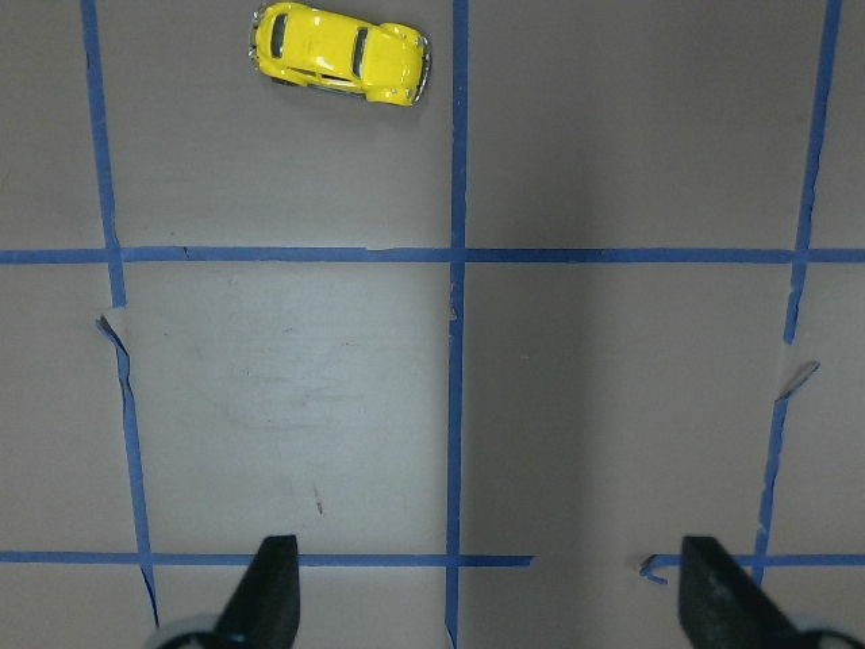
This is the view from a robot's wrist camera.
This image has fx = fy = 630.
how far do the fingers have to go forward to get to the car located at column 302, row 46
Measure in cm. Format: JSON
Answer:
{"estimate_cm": 25.1}
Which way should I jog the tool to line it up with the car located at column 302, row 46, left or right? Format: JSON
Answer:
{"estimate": "left"}
